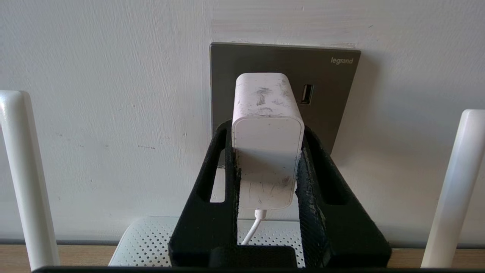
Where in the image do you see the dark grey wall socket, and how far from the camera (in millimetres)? (333, 87), 157 millimetres
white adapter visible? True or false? True
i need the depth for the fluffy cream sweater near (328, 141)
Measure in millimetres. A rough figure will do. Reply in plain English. There isn't a fluffy cream sweater in this view.
